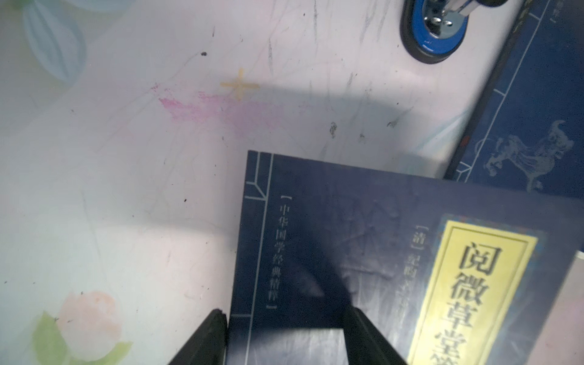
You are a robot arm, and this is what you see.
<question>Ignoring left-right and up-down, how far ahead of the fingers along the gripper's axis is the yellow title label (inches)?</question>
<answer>0.3 inches</answer>
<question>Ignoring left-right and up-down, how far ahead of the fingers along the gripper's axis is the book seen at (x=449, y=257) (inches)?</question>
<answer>0.3 inches</answer>
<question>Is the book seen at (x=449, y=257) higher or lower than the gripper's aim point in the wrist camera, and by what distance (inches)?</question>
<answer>Up: 0.9 inches</answer>
